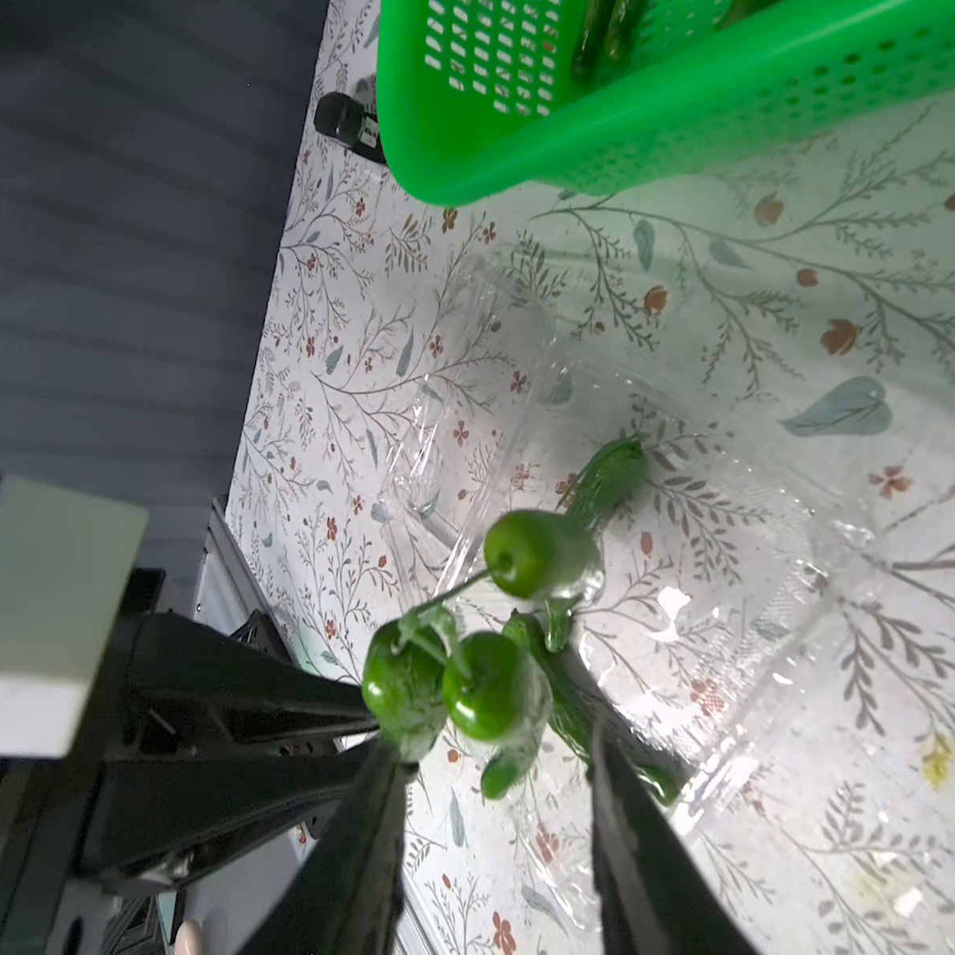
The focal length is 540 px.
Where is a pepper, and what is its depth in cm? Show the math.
Position in the image: (581, 704)
Edges: (562, 739), (604, 698)
Apparent size = sqrt((604 - 562)**2 + (739 - 698)**2) = 59 px
Actual size ~ 2.6 cm
Depth = focal length * actual size / apparent size = 540 * 2.6 / 59 = 23.8 cm
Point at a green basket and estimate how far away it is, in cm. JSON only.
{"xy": [490, 117], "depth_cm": 25.0}
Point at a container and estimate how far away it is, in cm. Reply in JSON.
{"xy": [734, 548], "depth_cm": 21.2}
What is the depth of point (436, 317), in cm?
36.2
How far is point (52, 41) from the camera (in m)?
0.432
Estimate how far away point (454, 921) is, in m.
0.319
